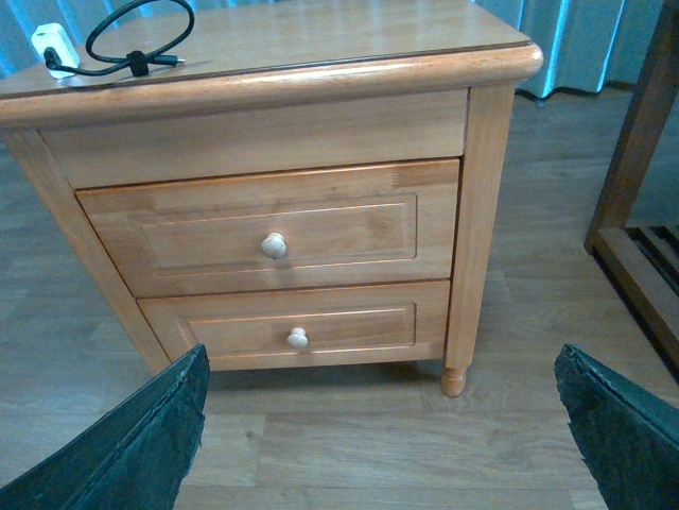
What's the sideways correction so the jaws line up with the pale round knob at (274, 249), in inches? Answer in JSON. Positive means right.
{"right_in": -3.0}
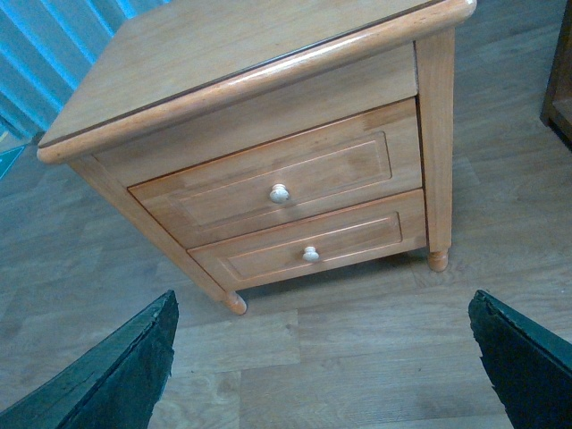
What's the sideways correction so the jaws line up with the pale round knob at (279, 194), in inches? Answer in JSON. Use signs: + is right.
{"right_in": -0.7}
